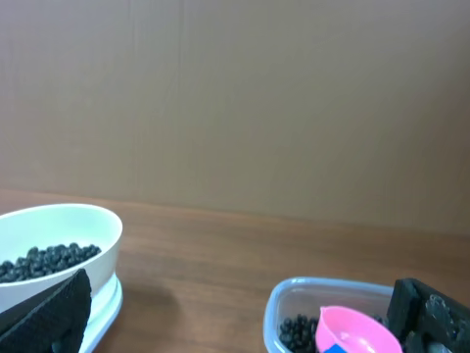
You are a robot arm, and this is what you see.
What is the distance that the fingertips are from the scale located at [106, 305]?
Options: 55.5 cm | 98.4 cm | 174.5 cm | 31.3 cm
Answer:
31.3 cm
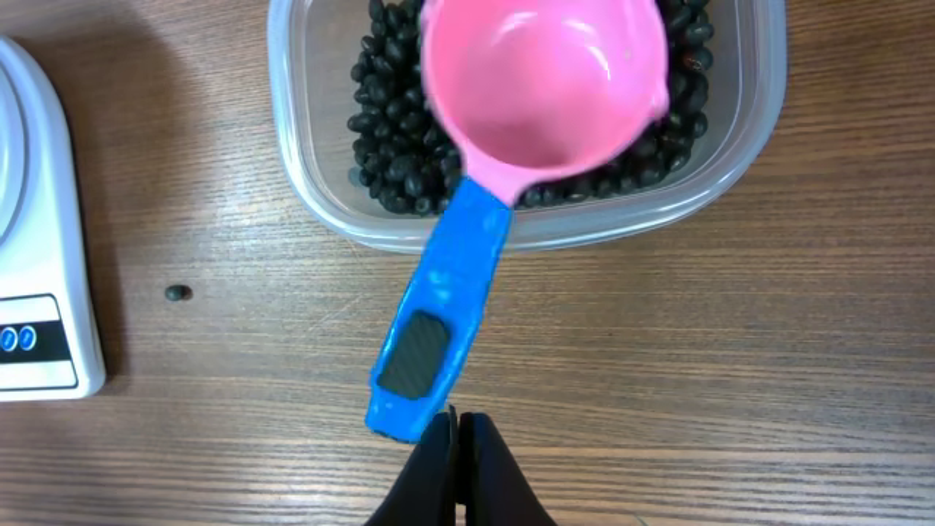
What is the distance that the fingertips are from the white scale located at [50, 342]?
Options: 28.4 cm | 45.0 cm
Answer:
28.4 cm
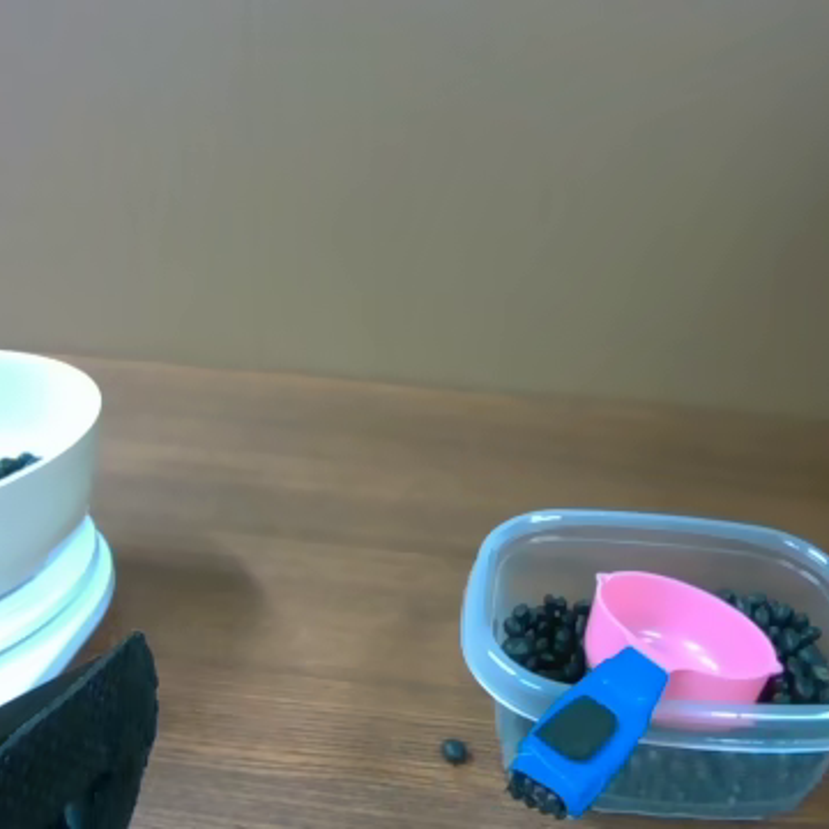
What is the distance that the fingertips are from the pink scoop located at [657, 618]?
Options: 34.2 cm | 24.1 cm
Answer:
24.1 cm
